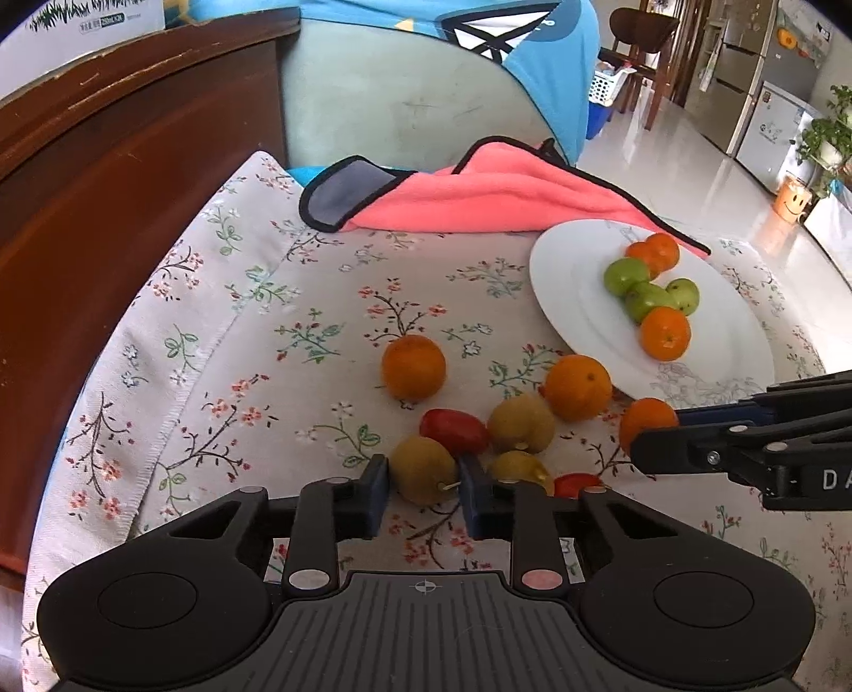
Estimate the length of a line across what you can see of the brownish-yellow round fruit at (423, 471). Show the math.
Physical span ~ 2.9 cm
Endpoints: (412, 436), (434, 504)
Apparent span = sqrt((434 - 412)**2 + (504 - 436)**2) = 71 px
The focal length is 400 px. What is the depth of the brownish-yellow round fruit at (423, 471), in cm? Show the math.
Depth = focal length * physical span / apparent span = 400 * 2.9 / 71 = 16.3 cm
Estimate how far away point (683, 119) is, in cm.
244.5
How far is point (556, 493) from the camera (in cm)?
15.4
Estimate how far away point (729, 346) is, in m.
0.233
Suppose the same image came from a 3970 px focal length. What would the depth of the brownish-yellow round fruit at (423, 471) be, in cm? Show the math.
Depth = focal length * physical span / apparent span = 3970 * 2.9 / 71 = 162.2 cm
